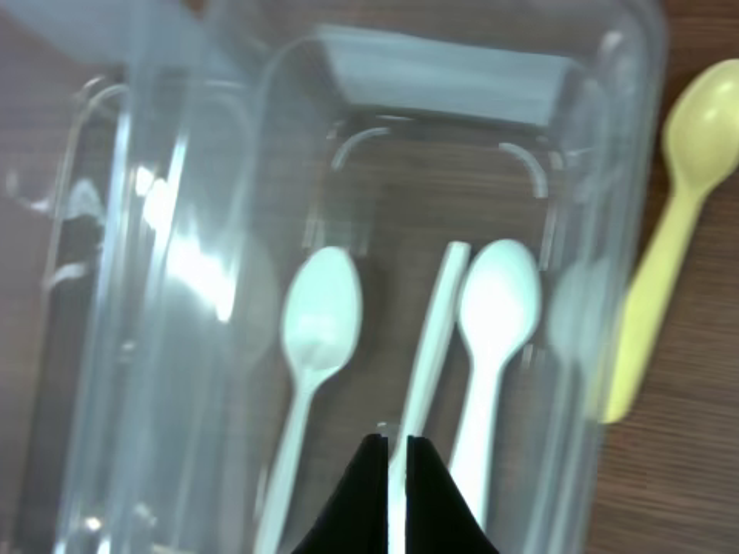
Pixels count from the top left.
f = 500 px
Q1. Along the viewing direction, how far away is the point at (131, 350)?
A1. approximately 26.9 centimeters

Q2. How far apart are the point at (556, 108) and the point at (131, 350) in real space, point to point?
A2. approximately 24.5 centimeters

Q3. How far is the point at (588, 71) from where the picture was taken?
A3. approximately 22.0 centimeters

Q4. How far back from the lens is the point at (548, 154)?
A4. approximately 22.3 centimeters

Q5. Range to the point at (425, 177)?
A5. approximately 23.5 centimeters

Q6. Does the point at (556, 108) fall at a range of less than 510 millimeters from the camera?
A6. yes

